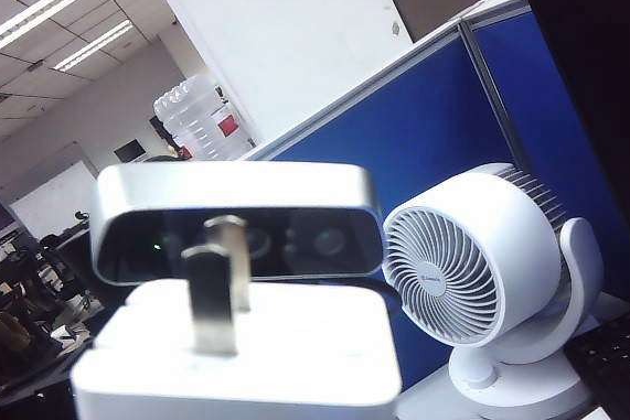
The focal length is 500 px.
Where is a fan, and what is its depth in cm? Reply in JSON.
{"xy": [490, 269], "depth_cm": 50.7}
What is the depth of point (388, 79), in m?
0.65
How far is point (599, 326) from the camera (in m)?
0.59
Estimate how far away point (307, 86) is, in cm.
159.4
